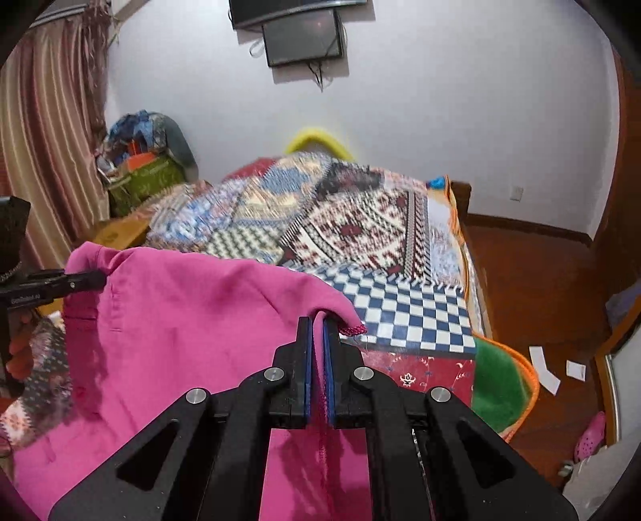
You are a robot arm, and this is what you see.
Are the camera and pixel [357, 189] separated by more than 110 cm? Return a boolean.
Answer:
false
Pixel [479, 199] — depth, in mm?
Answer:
Approximately 1266 mm.
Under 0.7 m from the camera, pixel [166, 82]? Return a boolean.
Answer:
false
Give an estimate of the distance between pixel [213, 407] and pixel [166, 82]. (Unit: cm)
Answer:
Around 198.0 cm, point to point.
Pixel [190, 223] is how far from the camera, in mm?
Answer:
Its depth is about 573 mm.
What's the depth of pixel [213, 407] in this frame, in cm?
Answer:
It's 6.3 cm away.
